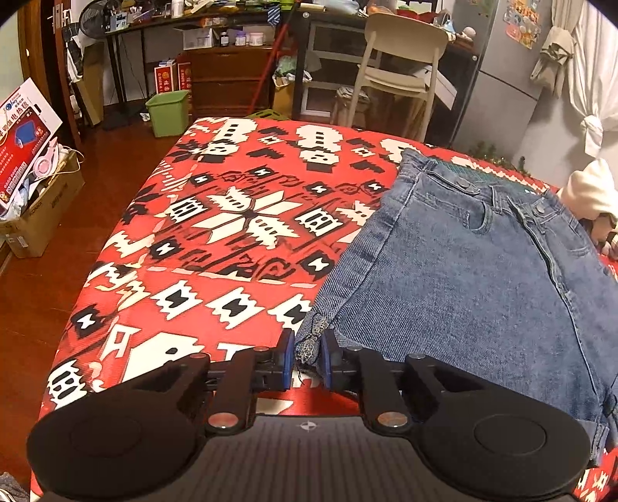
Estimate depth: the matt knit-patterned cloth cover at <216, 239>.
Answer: 24 cm
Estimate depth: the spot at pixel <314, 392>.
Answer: 17 cm
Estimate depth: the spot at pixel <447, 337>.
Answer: 19 cm
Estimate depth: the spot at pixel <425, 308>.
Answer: 21 cm
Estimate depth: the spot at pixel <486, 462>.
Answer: 4 cm
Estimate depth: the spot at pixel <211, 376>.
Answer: 9 cm
